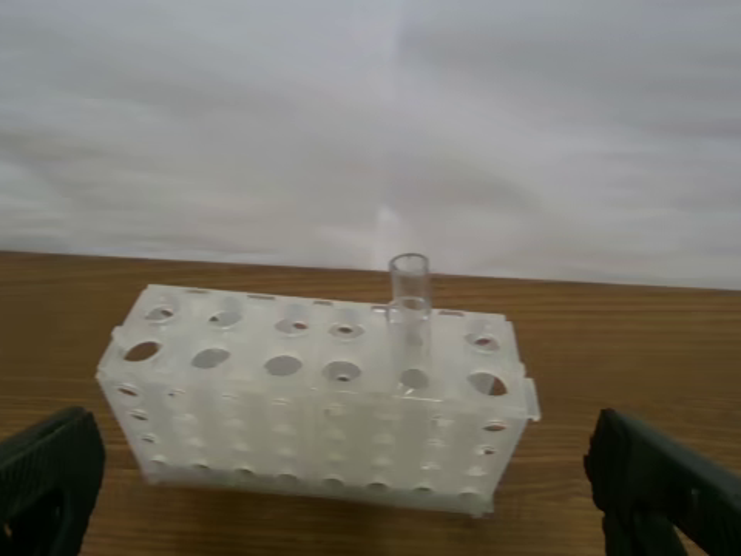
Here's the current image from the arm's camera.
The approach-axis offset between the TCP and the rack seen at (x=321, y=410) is 3.7 inches.
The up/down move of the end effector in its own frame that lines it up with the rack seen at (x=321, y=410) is 3.1 inches down.
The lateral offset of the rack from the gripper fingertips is 0.4 inches left.
